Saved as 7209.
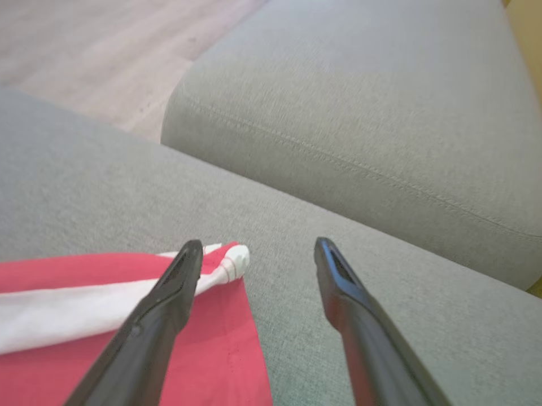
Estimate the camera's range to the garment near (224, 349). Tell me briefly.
It's about 5.6 inches away.
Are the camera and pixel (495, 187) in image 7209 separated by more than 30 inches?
No.
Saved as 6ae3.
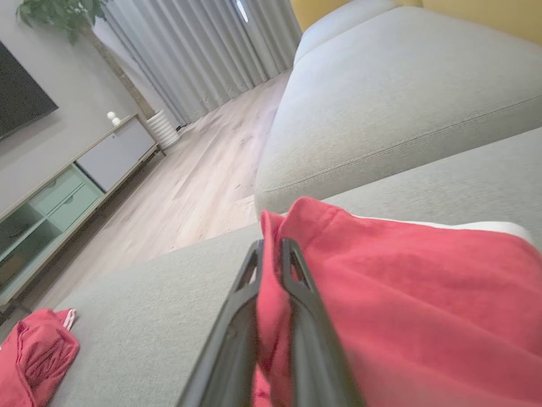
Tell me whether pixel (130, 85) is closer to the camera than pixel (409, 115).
No.
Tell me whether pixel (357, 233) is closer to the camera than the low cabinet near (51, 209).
Yes.
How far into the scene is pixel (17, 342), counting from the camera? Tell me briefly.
Roughly 12.3 inches.
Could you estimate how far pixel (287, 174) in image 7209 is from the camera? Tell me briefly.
About 14.0 inches from the camera.
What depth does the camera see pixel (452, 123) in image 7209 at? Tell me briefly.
Somewhere near 14.8 inches.
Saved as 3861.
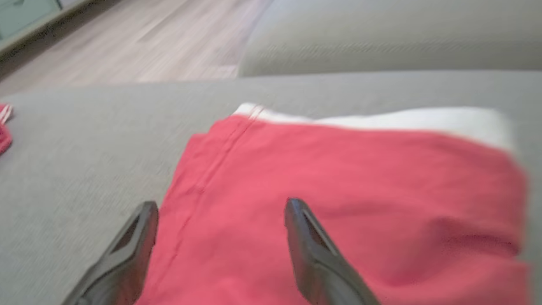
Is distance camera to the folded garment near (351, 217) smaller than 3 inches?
No.
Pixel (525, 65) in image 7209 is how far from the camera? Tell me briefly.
24.1 inches or so.
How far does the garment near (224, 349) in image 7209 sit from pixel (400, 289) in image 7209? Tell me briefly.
~5.4 inches
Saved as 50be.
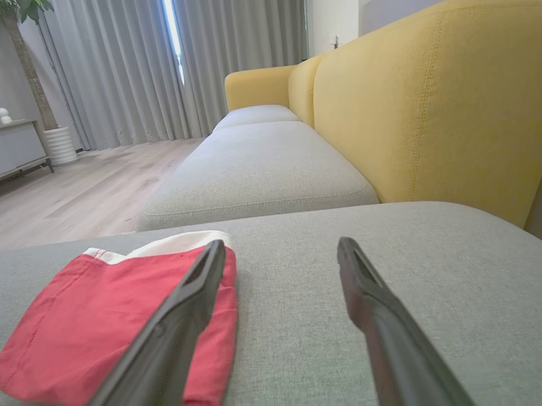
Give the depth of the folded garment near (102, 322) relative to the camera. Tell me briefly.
It's roughly 7.9 inches from the lens.
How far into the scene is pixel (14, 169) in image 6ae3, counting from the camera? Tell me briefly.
It's about 79.9 inches away.
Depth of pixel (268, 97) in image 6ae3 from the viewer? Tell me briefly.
It's about 108.3 inches away.
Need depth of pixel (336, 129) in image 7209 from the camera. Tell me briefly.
Around 13.7 inches.
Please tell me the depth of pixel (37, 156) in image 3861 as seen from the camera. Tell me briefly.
I'd say 11.3 inches.
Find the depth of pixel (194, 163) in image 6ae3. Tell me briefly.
I'd say 89.1 inches.
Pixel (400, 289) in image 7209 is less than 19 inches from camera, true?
Yes.
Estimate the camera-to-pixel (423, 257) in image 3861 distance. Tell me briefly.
It's about 4.8 inches away.
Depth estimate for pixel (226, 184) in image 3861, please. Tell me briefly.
6.1 inches from the camera.
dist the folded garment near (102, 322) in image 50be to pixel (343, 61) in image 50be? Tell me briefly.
39.8 inches
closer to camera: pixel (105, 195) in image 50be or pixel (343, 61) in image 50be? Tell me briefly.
Should be pixel (343, 61) in image 50be.
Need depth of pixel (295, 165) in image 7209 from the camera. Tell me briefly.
13.9 inches or so.
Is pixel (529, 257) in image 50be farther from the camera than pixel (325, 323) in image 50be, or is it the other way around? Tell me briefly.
Pixel (529, 257) in image 50be, I'd say.
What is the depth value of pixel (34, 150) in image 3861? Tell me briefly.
Maybe 11.6 inches.
